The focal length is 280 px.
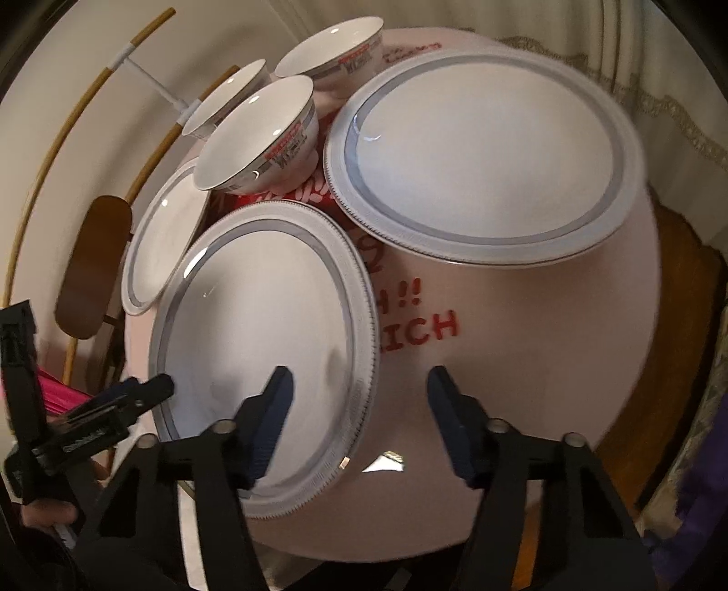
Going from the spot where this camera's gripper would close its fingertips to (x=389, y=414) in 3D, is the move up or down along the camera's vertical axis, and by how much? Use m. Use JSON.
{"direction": "down", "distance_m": 0.024}

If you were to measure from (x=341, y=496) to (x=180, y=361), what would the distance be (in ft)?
0.56

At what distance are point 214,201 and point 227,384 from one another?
205 mm

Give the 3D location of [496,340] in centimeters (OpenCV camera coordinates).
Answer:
(6.9, 2.1, 12.6)

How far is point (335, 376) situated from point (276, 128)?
234 millimetres

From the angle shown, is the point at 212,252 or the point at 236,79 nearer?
the point at 212,252

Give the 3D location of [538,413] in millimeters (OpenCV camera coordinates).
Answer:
(88, 56, 106)

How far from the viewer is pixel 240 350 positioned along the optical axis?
186mm

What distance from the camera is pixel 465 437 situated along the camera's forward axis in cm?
7.1

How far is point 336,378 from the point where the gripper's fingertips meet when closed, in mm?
23

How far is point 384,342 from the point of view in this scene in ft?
0.49

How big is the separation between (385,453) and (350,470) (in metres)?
0.02

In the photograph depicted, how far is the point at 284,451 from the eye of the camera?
14.6 cm

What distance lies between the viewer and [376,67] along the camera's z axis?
8.69 inches

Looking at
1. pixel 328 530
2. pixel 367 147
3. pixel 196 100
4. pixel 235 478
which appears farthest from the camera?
pixel 196 100

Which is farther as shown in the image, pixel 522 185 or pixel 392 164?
pixel 392 164

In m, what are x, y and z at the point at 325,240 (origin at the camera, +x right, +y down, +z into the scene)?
(-0.018, -0.033, 0.153)

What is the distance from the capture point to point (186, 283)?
20.9 centimetres

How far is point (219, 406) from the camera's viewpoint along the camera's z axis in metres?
0.18

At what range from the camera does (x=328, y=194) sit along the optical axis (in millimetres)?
200

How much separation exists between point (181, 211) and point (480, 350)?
0.38 meters

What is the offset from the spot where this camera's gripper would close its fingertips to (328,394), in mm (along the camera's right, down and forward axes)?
(-17, 16, 18)

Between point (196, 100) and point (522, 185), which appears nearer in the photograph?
point (522, 185)

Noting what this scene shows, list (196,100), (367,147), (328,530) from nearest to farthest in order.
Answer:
(328,530) < (367,147) < (196,100)

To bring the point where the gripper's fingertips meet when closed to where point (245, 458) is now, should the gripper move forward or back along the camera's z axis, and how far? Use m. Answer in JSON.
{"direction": "back", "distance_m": 0.064}

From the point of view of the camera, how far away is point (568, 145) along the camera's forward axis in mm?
118

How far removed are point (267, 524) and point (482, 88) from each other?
35.8 cm
